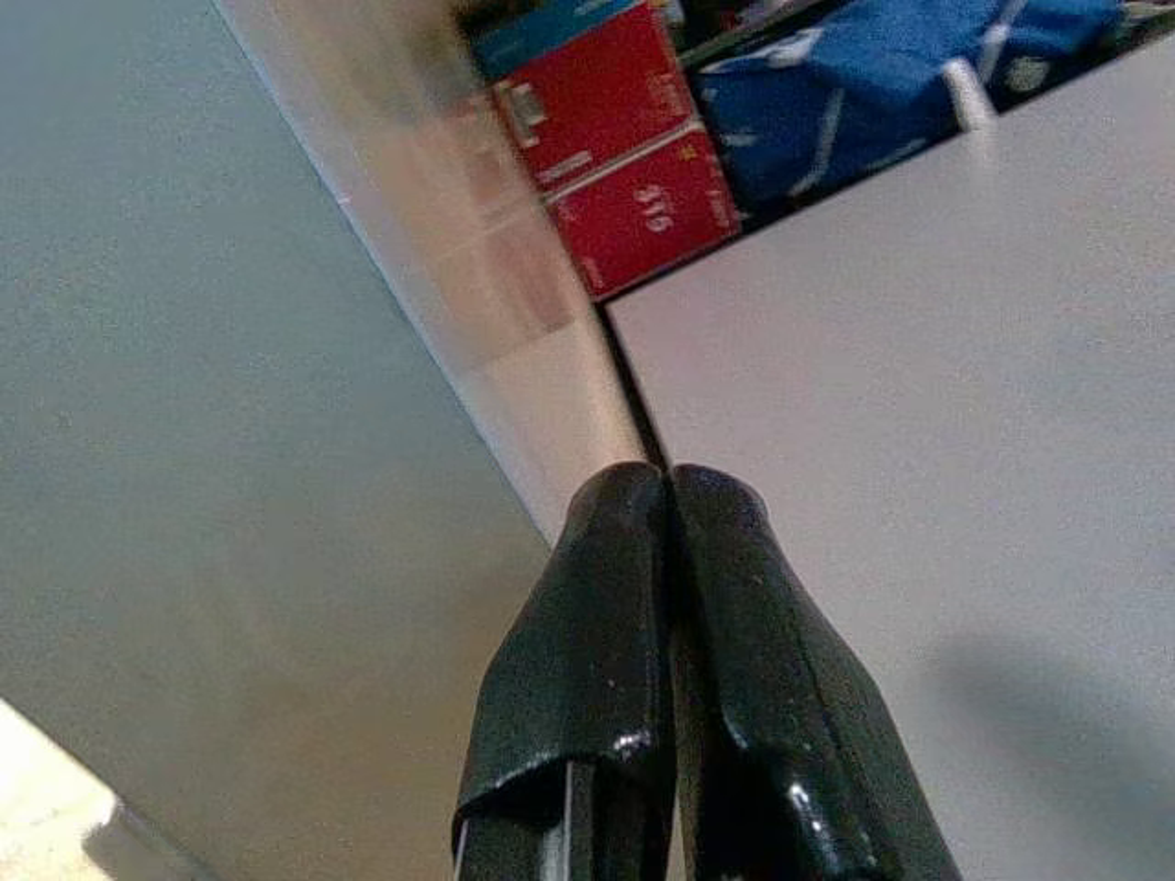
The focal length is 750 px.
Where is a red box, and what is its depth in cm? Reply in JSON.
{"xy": [630, 105], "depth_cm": 63.8}
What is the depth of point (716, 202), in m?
0.67
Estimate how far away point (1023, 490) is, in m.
0.26
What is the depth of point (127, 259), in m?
0.11
